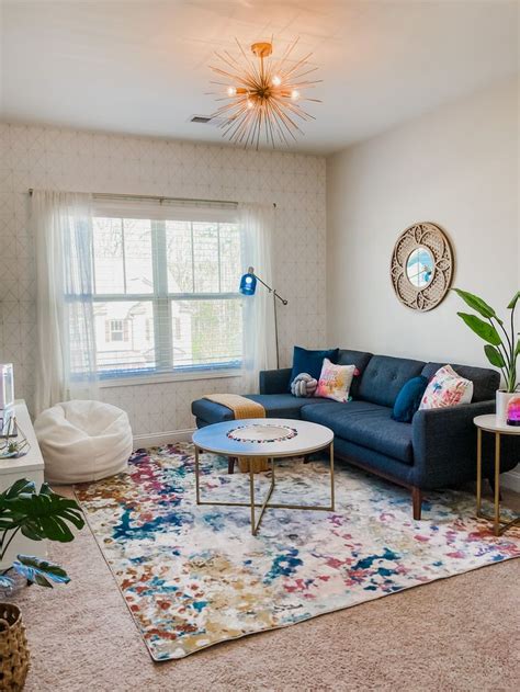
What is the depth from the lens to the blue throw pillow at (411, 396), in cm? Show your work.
Edges: (420, 375), (401, 422)
True size across the line of sight ≈ 35.0 cm
Size in pixels = √((420 − 401)² + (422 − 375)²) = 51 px
Focal length ≈ 560 px
Distance = focal length × true size ÷ size in pixels = 560 × 35.0 ÷ 51 = 384.3 cm
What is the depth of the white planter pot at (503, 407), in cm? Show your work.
Edges: (506, 390), (506, 423)
True size across the line of sight ≈ 18.2 cm
Size in pixels = 423 − 390 = 33 px
Distance = focal length × true size ÷ size in pixels = 560 × 18.2 ÷ 33 = 308.8 cm
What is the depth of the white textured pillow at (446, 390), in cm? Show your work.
Edges: (422, 395), (473, 395)
True size across the line of sight ≈ 32.3 cm
Size in pixels = 473 − 422 = 51 px
Distance = focal length × true size ÷ size in pixels = 560 × 32.3 ÷ 51 = 354.7 cm
